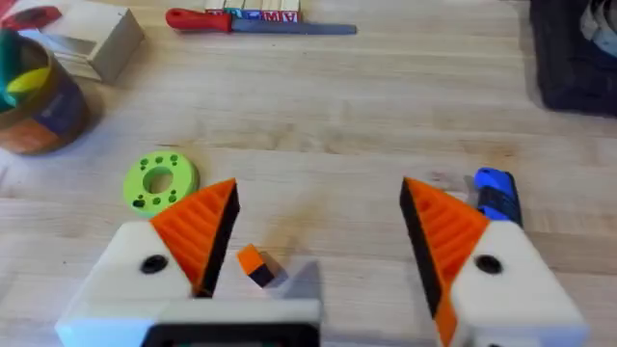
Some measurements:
pixel 388,48 observed depth: 21.9 in
pixel 352,286 depth: 15.6 in
pixel 372,120 depth (from camera): 19.6 in
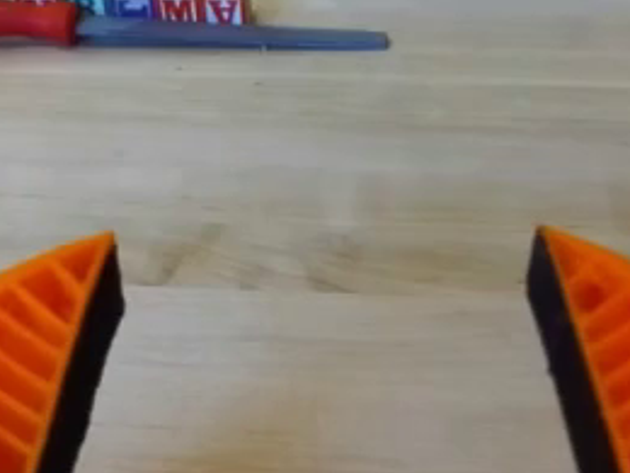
pixel 430,18 observed depth: 23.7 in
pixel 270,449 depth: 13.5 in
pixel 306,52 depth (from camera): 22.4 in
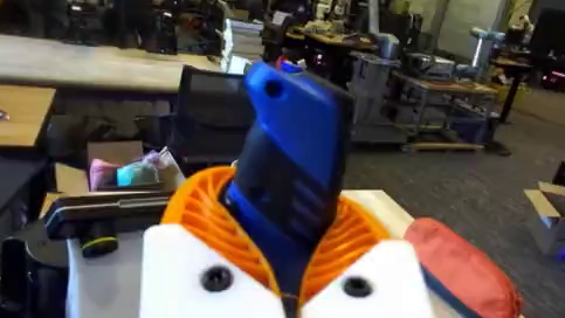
pixel 27,204 observed depth: 30.7 in
pixel 549,261 depth: 108.4 in
pixel 16,213 depth (from camera): 29.7 in
